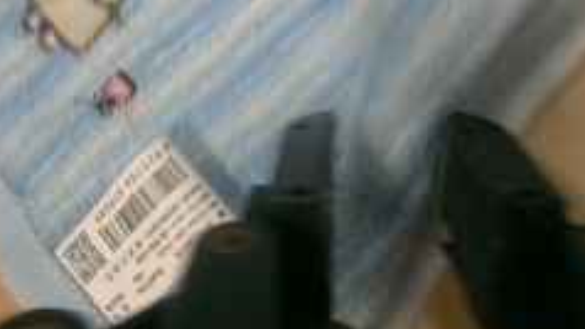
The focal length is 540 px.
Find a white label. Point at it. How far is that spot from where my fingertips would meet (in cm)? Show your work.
Where the fingertips would meet: pixel (380, 165), depth ≈ 11.2 cm
White label: pixel (124, 251), depth ≈ 12.4 cm
Forward = object depth - fingertip depth = 12.4 - 11.2 = 1.2 cm
Right of the fingertips ≈ -5.9 cm
Down from the fingertips ≈ 2.1 cm
Distance = √(forward² + right² + down²) = √(1.2² + (-5.9)² + 2.1²) = 6.4 cm
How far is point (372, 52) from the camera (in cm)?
10.7
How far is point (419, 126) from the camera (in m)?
0.100
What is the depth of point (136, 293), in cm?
11.2
